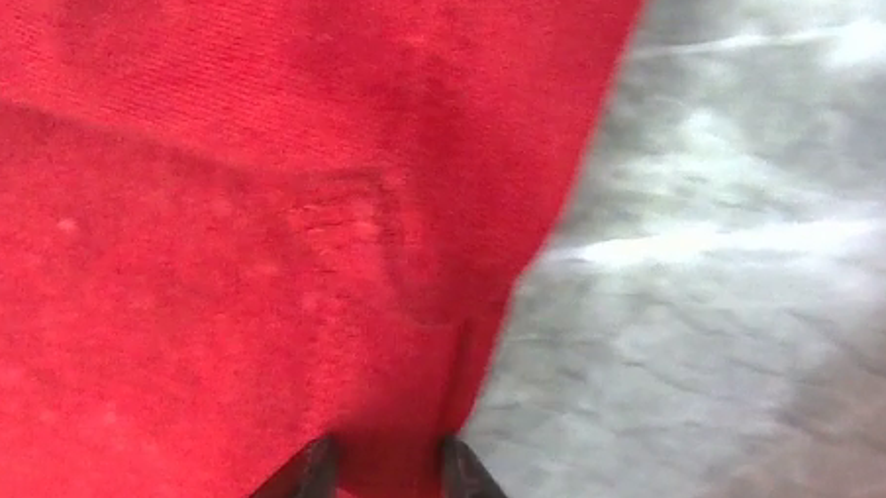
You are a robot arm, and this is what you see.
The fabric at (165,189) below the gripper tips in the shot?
no
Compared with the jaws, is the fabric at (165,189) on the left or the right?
left
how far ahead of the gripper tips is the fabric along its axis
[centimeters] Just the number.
2.0
